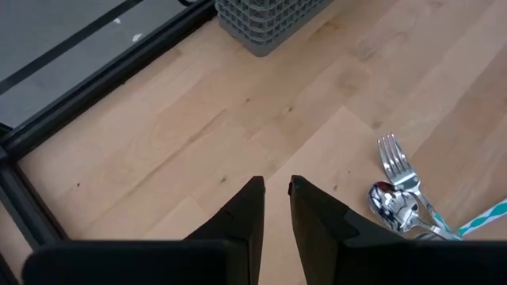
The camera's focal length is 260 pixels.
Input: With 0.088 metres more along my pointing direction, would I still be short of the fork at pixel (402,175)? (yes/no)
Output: Yes.
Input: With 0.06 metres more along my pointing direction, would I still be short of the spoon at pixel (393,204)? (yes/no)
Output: Yes.
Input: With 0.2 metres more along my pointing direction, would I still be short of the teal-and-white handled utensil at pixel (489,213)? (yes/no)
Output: No.
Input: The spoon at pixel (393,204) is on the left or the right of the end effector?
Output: Right.
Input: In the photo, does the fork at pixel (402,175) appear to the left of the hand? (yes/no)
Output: No.
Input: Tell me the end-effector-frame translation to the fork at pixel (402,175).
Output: Right by 0.142 metres, down by 0.064 metres and forward by 0.142 metres.
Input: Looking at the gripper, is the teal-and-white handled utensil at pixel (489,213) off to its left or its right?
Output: Right.
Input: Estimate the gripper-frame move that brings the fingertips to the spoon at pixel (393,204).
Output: Right by 0.120 metres, down by 0.080 metres and forward by 0.111 metres.
